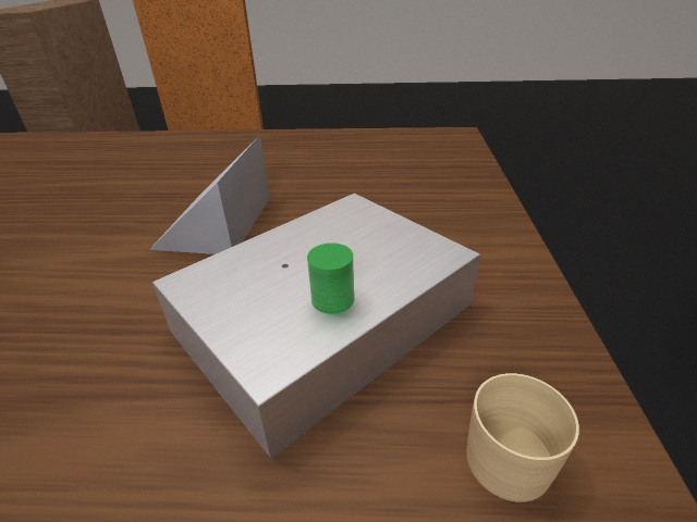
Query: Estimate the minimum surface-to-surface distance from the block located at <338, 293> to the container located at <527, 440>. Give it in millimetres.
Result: 61
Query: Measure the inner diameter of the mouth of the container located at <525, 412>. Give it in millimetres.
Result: 43
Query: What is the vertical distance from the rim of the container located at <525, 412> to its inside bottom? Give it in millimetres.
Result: 36
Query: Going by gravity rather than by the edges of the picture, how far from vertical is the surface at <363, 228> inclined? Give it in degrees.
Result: 90
